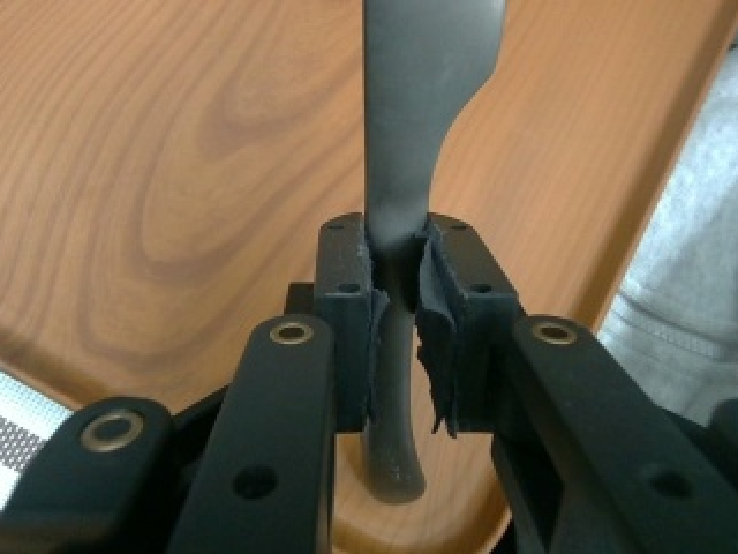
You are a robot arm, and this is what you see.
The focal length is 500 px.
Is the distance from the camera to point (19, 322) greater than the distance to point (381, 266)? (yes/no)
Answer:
yes
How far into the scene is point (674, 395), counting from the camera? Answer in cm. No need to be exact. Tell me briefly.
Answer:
Close to 23 centimetres.
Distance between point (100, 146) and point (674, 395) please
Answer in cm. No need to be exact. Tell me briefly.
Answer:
The distance is about 25 centimetres.
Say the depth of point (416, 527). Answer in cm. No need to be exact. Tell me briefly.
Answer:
Its depth is about 17 centimetres.
